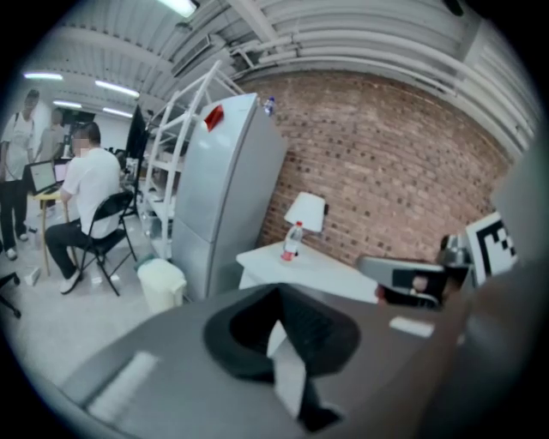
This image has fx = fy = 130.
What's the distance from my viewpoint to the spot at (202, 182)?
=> 67.2 centimetres or so.
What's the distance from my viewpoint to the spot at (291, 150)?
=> 105.3 centimetres or so.
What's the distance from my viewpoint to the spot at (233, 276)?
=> 103.5 centimetres or so.
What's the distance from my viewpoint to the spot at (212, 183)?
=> 63.1 centimetres or so.
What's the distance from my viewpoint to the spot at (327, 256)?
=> 85.7 centimetres or so.
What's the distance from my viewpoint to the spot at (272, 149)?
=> 83.0 centimetres or so.
